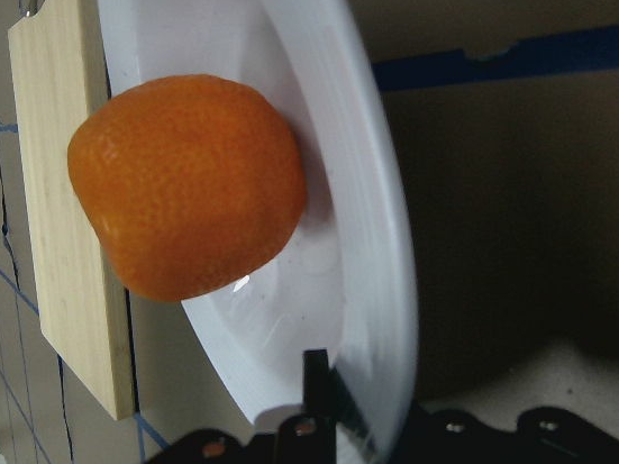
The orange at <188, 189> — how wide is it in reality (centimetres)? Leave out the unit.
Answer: 6.9
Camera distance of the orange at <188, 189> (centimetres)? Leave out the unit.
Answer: 15.2
